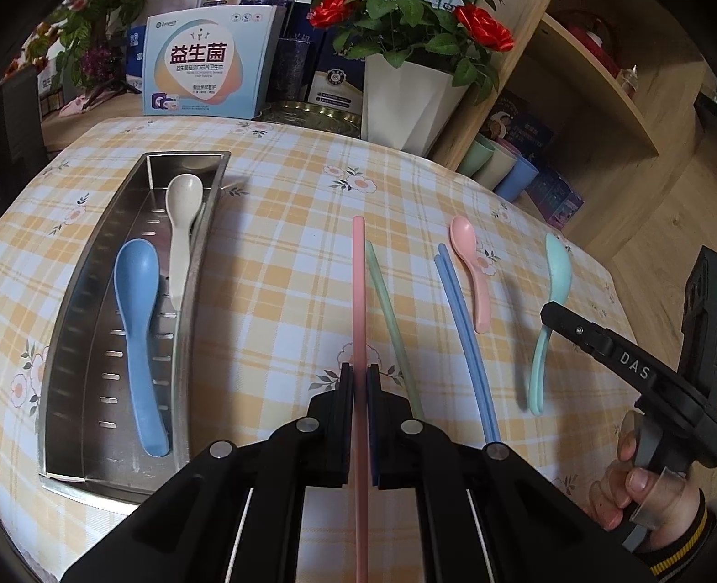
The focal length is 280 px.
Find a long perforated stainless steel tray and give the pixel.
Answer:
[72,342]

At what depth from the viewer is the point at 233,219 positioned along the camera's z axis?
0.766ft

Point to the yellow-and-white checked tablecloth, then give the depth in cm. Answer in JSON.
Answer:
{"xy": [278, 251], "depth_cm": 22.7}

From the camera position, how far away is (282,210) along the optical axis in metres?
0.259

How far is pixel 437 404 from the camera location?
18.8 centimetres

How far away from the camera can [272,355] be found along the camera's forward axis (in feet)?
0.571

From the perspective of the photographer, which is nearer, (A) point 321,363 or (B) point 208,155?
(A) point 321,363

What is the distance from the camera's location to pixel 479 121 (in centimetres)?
34.6

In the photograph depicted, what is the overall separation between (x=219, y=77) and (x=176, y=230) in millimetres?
406

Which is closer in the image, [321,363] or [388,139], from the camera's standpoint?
[321,363]

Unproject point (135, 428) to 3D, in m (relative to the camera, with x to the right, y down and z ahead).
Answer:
(-0.132, 0.080, 0.112)

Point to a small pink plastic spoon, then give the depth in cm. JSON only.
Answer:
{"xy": [472, 269], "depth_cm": 26.8}

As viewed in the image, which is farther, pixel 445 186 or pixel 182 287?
pixel 445 186

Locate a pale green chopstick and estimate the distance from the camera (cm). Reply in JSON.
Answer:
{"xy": [388, 315], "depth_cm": 21.9}

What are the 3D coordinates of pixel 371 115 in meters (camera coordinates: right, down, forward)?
(0.022, -0.288, 0.397)

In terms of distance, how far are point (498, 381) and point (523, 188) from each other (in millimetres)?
483

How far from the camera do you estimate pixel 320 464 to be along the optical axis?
6.4 centimetres

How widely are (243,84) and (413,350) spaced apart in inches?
20.50

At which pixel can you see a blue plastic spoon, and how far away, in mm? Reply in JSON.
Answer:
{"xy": [139, 333], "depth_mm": 134}

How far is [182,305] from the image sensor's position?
0.429ft

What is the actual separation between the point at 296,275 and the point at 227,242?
0.223ft

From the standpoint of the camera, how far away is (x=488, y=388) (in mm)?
203

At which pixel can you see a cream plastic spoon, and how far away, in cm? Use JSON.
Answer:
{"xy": [180, 233], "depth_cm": 17.8}
